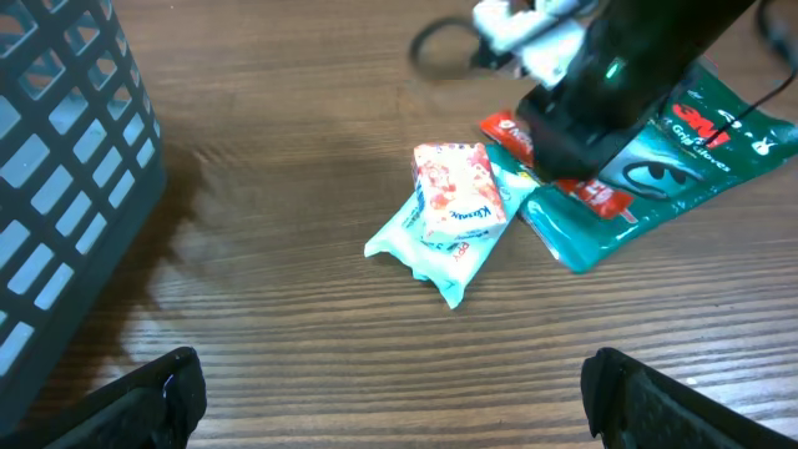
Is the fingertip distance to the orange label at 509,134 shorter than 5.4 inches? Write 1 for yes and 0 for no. 0
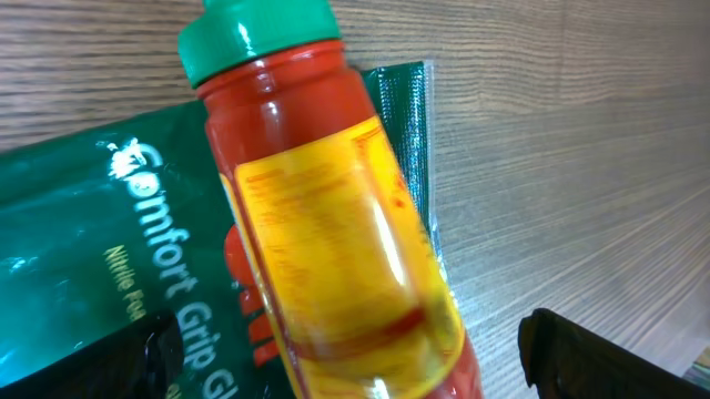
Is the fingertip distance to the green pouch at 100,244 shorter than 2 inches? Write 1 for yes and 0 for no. 0
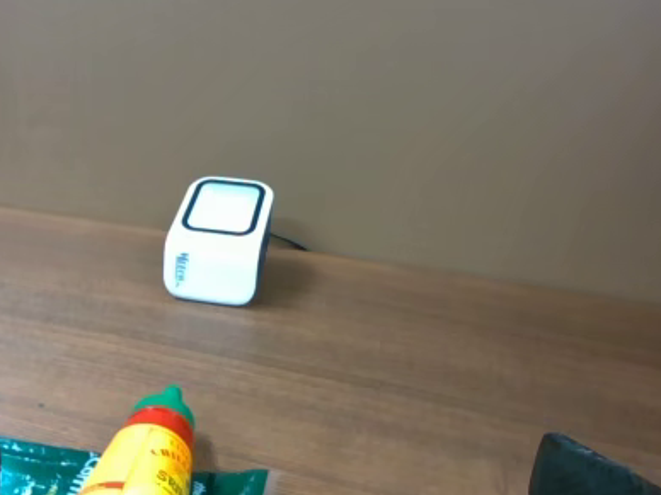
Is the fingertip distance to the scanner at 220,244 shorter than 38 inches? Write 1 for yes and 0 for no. 1
